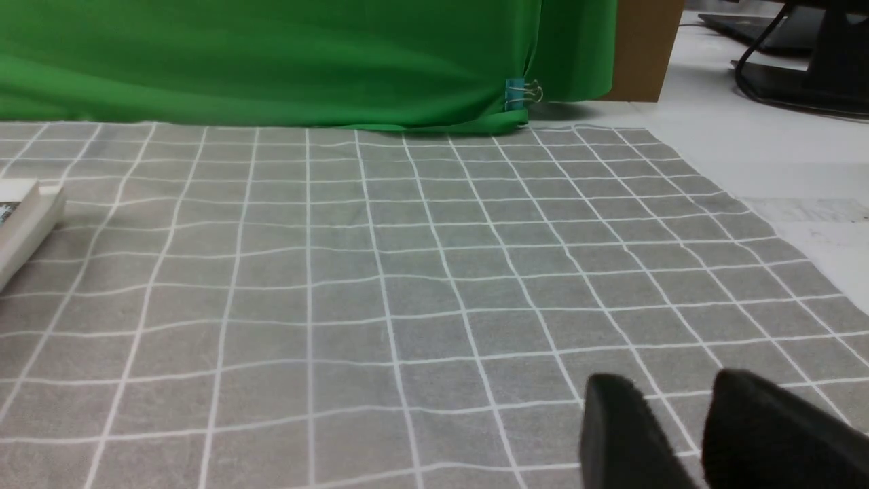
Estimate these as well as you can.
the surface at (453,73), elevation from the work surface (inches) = 2.1
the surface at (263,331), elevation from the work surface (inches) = 0.0
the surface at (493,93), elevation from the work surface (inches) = 1.4
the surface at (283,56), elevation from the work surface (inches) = 2.4
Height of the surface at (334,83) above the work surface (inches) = 1.5
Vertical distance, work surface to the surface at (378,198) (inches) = 0.0
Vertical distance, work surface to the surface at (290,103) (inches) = 0.6
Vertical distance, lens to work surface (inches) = 9.3
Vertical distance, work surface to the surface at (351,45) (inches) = 2.9
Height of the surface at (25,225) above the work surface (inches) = 1.0
